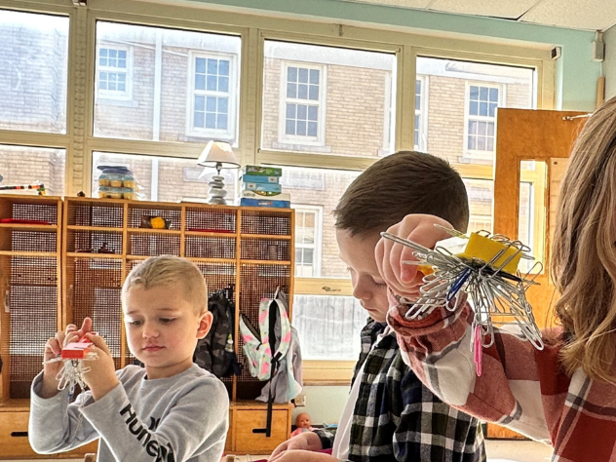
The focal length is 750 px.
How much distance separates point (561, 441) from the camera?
2.90 ft

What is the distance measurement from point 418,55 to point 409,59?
0.09 metres

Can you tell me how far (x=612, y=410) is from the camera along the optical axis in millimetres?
843

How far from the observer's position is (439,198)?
1235 mm

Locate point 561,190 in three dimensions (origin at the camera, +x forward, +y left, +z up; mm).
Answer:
(897, -312, 50)

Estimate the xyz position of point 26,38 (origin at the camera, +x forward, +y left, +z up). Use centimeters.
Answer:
(551, 187, 129)

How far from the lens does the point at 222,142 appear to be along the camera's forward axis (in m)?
5.53

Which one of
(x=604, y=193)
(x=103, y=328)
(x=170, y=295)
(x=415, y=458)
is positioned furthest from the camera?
(x=103, y=328)

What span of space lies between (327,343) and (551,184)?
2.00 meters

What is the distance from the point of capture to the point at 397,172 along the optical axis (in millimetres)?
1244

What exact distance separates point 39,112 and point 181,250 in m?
1.39

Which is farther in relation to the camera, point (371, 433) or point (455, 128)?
point (455, 128)

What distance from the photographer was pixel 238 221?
5.03 m

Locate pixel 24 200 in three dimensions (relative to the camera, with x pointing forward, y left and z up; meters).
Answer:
(5.11, 1.77, 0.18)

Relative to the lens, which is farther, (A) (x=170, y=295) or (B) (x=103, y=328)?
(B) (x=103, y=328)

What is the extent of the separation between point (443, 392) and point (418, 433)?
0.68 ft

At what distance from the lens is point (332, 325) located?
558 centimetres

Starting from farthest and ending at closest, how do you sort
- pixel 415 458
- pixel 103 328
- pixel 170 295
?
pixel 103 328 → pixel 170 295 → pixel 415 458

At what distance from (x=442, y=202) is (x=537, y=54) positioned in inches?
197

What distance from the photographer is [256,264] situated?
5183 mm

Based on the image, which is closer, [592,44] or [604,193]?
[604,193]

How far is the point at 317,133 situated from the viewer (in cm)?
564

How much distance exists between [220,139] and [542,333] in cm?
478
